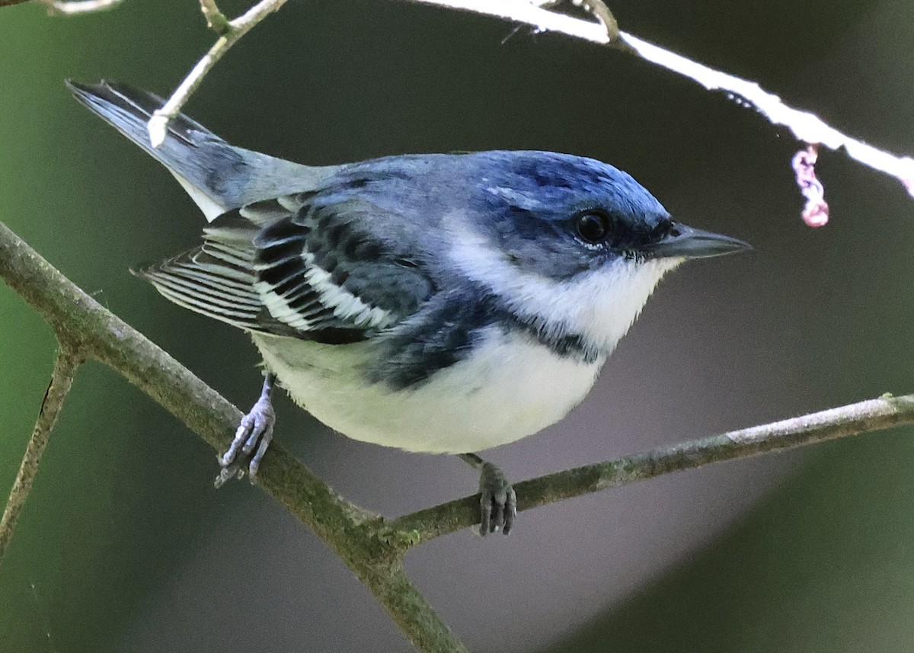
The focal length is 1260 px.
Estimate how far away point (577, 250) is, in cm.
18.5
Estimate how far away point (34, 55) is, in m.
0.269
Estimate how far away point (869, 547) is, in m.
0.274
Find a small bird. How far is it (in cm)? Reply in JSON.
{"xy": [415, 283], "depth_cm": 18.7}
